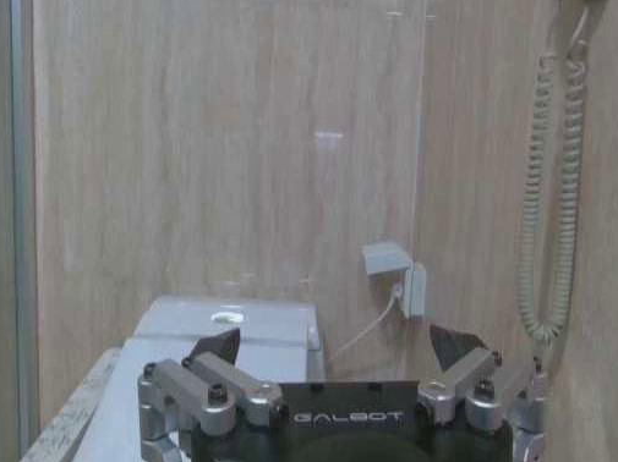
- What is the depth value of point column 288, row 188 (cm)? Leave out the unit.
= 108.7
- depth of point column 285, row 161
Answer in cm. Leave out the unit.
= 108.0
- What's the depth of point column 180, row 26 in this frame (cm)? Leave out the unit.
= 107.0
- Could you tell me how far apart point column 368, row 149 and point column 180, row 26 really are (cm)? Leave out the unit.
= 57.0
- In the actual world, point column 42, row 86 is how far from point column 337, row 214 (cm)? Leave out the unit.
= 82.7
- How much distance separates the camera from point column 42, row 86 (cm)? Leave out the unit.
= 106.0
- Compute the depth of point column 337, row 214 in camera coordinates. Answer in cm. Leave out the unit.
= 109.6
